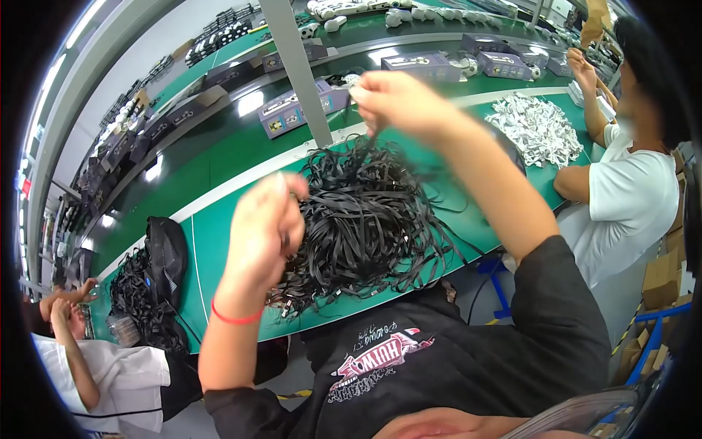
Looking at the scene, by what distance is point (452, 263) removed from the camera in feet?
1.278

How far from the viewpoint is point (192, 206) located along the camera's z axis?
0.476 m

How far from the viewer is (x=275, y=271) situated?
0.227 m

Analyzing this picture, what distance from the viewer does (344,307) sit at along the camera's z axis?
15.00 inches

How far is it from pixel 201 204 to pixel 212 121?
0.369 metres

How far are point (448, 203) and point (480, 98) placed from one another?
1.150 feet

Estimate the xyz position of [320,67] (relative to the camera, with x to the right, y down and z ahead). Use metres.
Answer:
(-0.201, -0.841, 1.008)

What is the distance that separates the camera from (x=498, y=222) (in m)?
0.276

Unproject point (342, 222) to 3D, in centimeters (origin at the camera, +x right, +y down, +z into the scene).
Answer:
(-2.4, 0.1, 37.5)

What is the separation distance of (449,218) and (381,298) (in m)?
0.202

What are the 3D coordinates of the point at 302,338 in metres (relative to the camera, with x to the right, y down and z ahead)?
(-0.156, 0.334, 0.571)

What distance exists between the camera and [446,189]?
1.448 feet

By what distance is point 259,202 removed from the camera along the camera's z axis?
8.14 inches

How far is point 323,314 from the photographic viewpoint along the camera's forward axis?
0.377 m

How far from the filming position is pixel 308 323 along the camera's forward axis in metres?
0.375

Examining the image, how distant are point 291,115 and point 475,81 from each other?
60.2 cm

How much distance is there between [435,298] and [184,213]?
69.1 cm
